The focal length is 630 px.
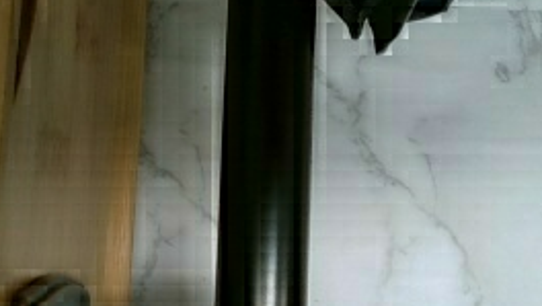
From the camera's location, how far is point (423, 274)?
0.738 feet

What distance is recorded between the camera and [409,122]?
0.231 m

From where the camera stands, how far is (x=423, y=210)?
8.96 inches

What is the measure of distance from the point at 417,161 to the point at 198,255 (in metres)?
0.085

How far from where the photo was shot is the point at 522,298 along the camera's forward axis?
22.5 centimetres

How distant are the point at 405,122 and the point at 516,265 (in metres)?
0.063

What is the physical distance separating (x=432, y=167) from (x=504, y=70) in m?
0.045

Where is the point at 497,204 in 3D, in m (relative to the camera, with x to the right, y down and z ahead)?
(0.080, 0.018, 0.229)

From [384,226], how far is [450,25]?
7.8 cm

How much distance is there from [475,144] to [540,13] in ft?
0.182

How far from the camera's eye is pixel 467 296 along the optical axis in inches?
8.85

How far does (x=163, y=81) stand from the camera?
0.744 feet

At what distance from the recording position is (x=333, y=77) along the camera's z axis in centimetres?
23.2

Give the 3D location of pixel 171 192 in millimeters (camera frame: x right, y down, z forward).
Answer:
(-35, 14, 223)

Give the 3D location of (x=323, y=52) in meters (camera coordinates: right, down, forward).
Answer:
(0.019, -0.037, 0.233)

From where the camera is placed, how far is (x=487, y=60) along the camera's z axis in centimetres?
23.5

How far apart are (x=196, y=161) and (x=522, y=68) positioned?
0.123 metres

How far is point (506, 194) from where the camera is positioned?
0.753ft
